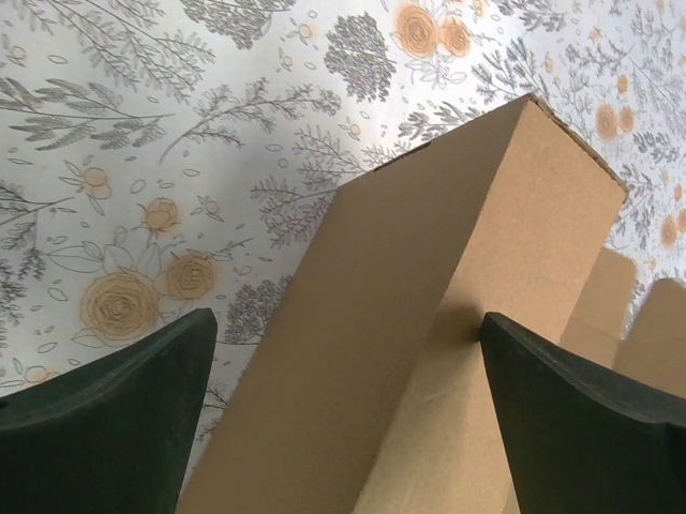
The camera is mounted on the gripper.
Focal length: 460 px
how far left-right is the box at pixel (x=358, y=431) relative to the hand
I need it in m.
0.003m to the right.
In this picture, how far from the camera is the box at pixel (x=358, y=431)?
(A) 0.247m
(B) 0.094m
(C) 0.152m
(C)
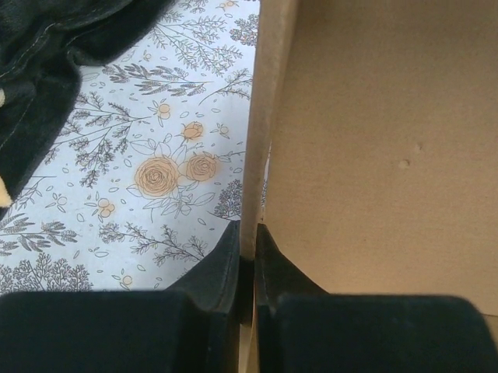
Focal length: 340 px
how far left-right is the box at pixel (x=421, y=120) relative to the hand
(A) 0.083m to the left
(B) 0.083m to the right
(B)
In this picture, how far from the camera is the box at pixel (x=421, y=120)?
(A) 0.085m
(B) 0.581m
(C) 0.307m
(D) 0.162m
(D)
